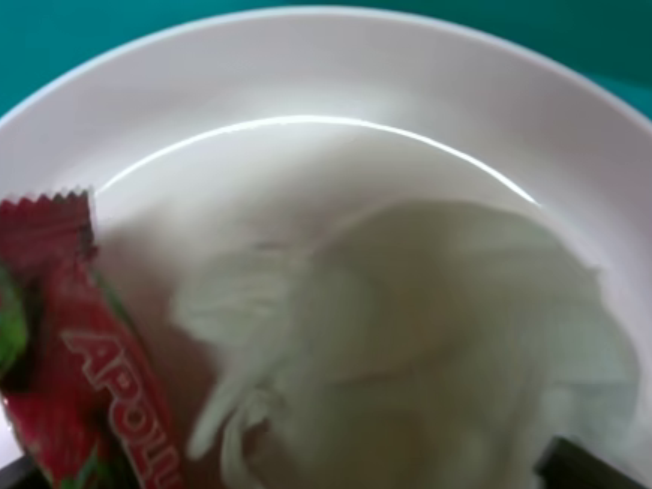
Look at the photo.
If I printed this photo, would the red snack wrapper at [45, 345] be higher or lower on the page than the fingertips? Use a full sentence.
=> In the photo, the red snack wrapper at [45, 345] appears higher than the fingertips.
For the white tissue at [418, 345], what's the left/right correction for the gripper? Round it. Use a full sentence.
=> The lateral offset of the white tissue at [418, 345] from the gripper fingertips is 2 centimeters to the right.
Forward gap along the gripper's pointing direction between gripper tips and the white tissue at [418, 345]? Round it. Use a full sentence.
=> In the gripper's forward direction, the gap from the tips to the white tissue at [418, 345] measures 1 centimeter.
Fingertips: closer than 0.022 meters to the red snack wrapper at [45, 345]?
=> Nope
